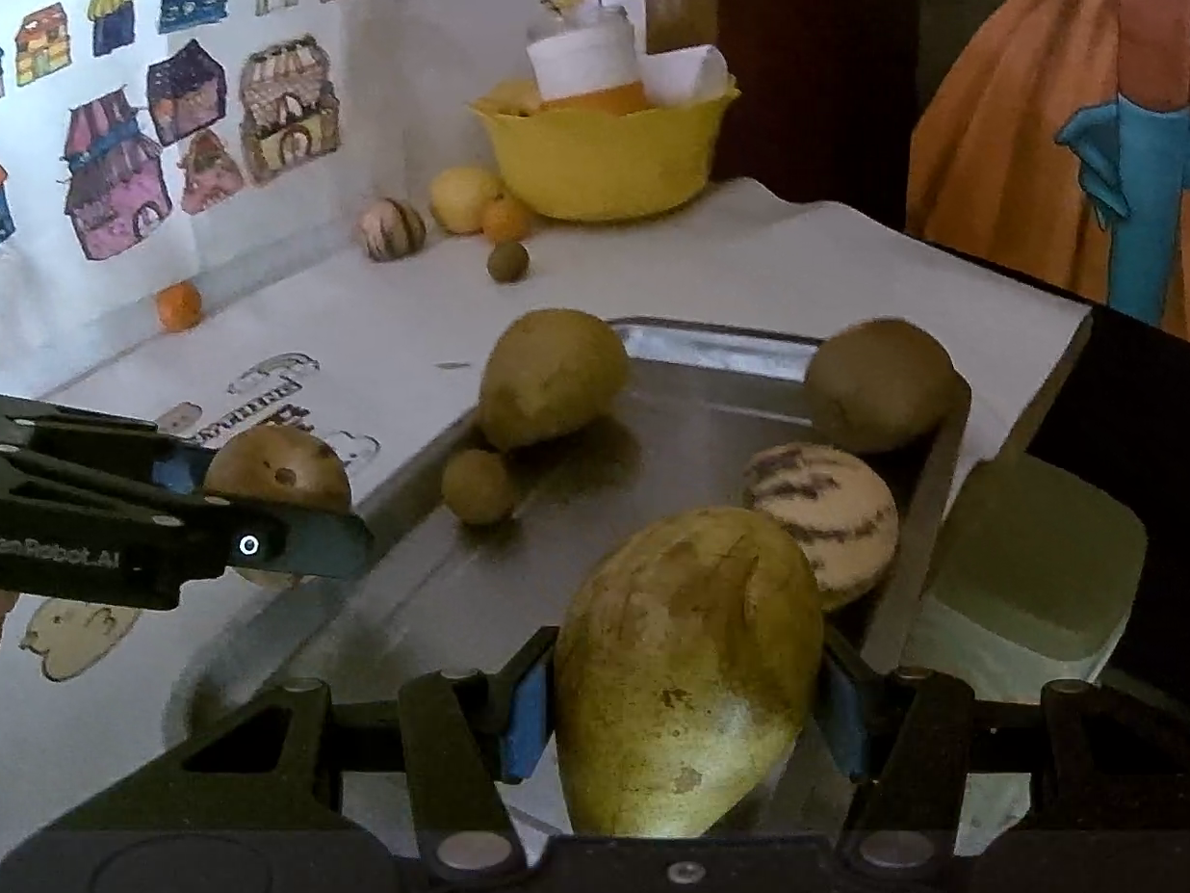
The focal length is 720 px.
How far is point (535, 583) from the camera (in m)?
0.247
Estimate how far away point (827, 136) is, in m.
0.727
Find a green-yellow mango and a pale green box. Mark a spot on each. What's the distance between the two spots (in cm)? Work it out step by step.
Green-yellow mango: pixel (688, 671), depth ~ 10.5 cm
Pale green box: pixel (1036, 577), depth ~ 59.3 cm
Gap across the image ~ 32.1 cm
Depth gap = 59.3 - 10.5 = 48.8 cm
Straight-line distance = sqrt(gap across the image**2 + depth gap**2) = sqrt(32.1**2 + 48.8**2) = 58.4 cm
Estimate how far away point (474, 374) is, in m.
0.365
